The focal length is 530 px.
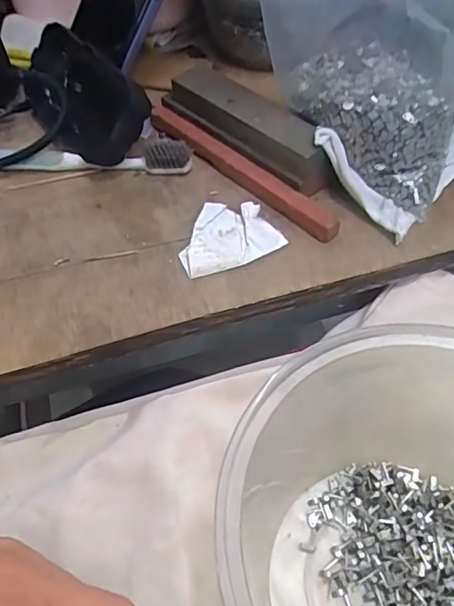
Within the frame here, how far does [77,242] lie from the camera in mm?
281

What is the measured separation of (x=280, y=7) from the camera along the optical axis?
0.277 metres

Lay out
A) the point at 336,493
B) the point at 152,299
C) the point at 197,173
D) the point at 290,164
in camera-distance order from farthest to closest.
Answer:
the point at 197,173, the point at 290,164, the point at 152,299, the point at 336,493

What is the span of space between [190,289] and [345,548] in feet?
0.443

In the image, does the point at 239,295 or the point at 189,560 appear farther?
the point at 239,295

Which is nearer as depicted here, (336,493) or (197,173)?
(336,493)

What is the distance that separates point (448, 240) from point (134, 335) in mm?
170

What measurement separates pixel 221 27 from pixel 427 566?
344 mm

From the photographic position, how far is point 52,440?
0.247 meters

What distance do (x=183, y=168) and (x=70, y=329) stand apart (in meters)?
0.120

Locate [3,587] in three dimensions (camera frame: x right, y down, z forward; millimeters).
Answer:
(-67, 86, 160)

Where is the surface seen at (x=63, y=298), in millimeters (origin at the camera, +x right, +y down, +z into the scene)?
(-80, -2, 261)

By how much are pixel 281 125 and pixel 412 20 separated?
8.0cm

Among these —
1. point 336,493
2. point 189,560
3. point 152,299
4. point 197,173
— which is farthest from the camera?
point 197,173

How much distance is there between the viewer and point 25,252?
279 millimetres

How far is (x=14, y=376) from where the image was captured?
24.2 centimetres

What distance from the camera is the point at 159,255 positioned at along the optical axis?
10.92 inches

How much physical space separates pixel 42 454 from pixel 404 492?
0.163 m

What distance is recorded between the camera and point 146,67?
1.261ft

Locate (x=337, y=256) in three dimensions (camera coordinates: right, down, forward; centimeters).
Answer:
(5.8, -2.4, 27.5)

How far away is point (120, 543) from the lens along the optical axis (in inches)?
8.51

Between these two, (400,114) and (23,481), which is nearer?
(23,481)

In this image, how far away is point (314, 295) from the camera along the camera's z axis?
269 millimetres
